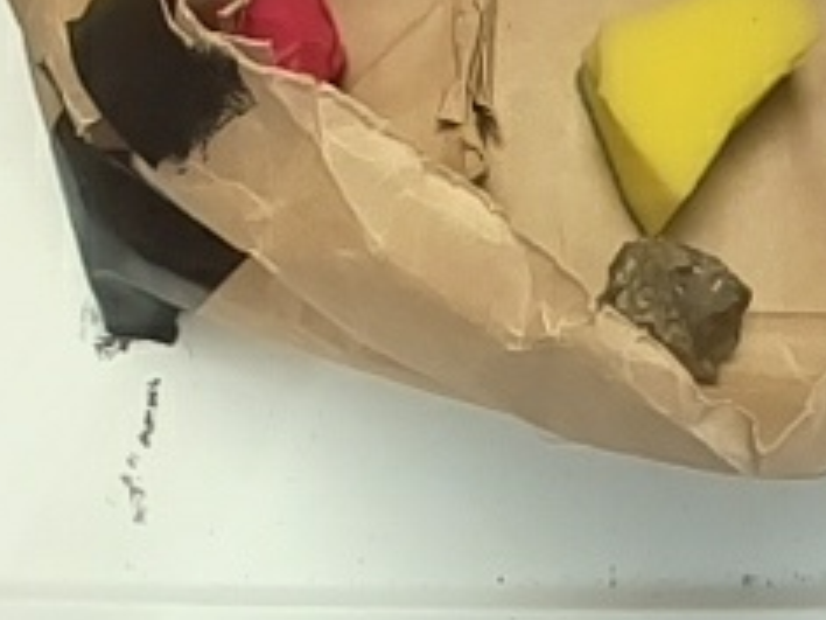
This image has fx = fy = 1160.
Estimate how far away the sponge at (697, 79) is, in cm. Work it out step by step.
Real size: about 3.6 cm
Edges: (622, 18), (744, 118)
Size in pixels = sqrt((744 - 622)^2 + (118 - 18)^2) = 158 px
Distance = focal length * real size / size in pixels = 1160 * 3.6 / 158 = 26.4 cm
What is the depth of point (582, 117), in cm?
28.6
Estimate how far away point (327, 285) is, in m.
0.186
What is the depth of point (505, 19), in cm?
28.9
